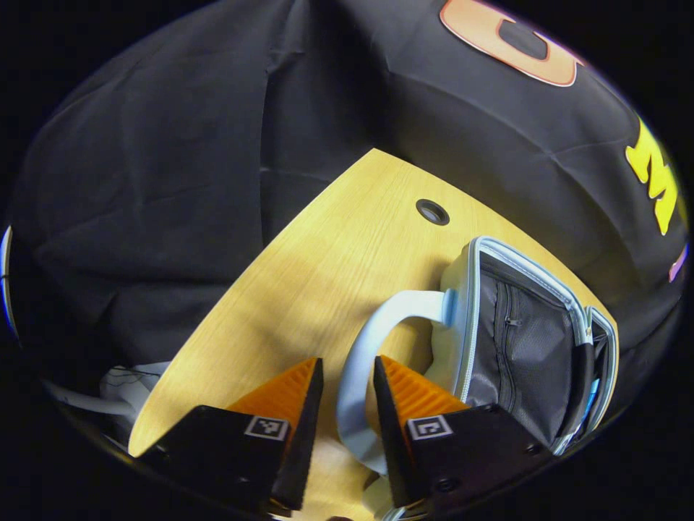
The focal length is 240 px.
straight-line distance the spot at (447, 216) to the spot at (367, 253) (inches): 6.0
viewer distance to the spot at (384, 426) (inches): 2.9
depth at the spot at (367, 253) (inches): 8.2
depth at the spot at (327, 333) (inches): 6.3
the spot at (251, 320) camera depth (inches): 5.8
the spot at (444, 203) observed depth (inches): 12.1
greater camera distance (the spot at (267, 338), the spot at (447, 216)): spot at (447, 216)
